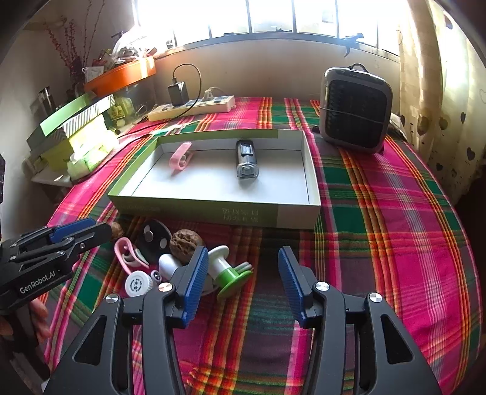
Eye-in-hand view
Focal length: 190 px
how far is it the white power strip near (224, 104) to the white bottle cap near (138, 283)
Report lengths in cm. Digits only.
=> 42
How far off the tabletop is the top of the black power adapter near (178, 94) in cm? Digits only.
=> 9
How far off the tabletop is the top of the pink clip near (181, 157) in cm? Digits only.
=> 3
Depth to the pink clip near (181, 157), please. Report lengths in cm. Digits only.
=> 25
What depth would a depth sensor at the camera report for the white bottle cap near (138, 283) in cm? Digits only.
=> 13
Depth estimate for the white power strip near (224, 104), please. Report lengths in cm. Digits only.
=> 41
